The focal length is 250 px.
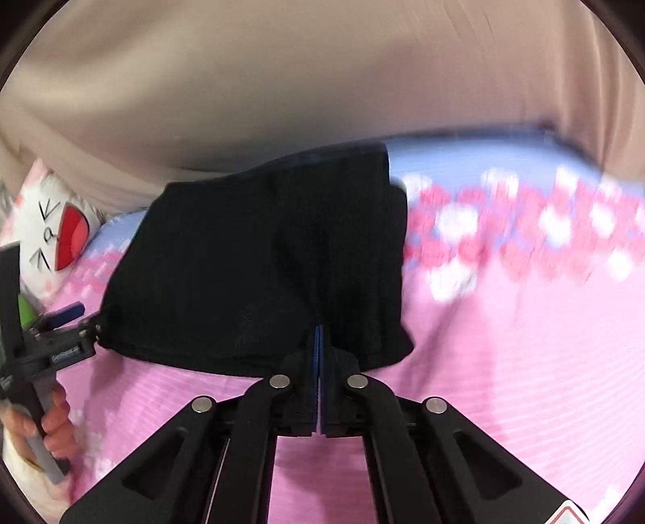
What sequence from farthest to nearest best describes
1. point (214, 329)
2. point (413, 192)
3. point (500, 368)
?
point (413, 192) > point (214, 329) > point (500, 368)

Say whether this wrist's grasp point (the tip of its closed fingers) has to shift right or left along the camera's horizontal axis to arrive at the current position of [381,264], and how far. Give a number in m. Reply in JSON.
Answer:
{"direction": "right", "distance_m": 0.032}

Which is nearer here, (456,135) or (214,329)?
(214,329)

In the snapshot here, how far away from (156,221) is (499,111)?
0.382 meters

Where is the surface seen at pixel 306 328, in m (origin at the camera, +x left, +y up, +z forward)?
(0.009, -0.031, 0.135)

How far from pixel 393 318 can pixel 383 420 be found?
0.220ft

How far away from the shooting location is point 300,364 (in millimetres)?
89

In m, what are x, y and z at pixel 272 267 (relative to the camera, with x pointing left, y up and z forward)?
(0.034, 0.002, 0.163)

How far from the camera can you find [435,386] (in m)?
0.096

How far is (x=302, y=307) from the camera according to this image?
5.60 inches

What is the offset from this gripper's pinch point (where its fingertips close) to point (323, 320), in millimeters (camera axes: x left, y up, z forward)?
(1, 10, 4)

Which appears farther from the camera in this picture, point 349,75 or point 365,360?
point 349,75

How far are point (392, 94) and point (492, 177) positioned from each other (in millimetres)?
110

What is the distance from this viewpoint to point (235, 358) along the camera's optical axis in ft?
0.452

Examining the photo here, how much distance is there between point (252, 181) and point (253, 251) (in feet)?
0.263

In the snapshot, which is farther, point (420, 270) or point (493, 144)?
point (493, 144)

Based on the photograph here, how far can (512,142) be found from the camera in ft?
0.571

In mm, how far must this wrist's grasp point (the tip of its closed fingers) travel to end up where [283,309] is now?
33

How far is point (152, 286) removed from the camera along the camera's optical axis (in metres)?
0.184

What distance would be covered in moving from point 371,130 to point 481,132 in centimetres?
11.9

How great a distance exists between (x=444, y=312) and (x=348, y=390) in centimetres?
7.0

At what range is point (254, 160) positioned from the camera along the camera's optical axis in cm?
27.1

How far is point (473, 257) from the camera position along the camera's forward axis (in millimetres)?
129

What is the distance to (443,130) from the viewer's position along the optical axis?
20.2 cm

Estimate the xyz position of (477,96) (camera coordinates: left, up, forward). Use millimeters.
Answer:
(-140, 160, 155)

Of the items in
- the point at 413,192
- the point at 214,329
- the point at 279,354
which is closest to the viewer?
the point at 279,354

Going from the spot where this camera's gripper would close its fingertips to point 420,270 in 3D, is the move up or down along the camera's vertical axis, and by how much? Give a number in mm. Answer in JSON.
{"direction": "up", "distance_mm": 37}
